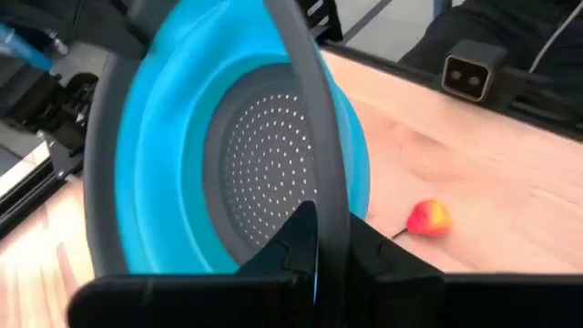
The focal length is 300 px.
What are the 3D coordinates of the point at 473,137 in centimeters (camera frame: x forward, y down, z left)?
(29.2, -3.0, -17.8)

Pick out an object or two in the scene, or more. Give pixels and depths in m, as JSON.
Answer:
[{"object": "small orange-red fruit", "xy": [428, 219], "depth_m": 0.262}, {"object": "wooden worktop", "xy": [491, 182], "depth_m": 0.263}, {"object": "blue colander", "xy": [228, 156], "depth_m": 0.166}]

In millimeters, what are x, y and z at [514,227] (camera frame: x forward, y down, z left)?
(238, 49, -179)

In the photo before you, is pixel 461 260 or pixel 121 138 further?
pixel 461 260

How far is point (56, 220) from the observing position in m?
0.457

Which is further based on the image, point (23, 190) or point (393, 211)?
point (23, 190)

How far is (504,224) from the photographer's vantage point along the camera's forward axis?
24.1 cm

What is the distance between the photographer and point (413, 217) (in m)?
0.268

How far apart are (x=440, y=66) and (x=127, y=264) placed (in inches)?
14.91

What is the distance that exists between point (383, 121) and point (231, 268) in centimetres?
25.0

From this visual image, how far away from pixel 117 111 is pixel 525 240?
30.7cm

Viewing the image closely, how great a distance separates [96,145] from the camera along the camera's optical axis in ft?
0.571

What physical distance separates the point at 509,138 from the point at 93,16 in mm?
339

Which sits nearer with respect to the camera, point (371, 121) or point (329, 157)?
point (329, 157)

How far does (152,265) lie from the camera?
16.9 cm

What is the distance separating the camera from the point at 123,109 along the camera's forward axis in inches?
6.94

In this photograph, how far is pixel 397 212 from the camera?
278 mm

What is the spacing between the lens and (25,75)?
1.282 ft
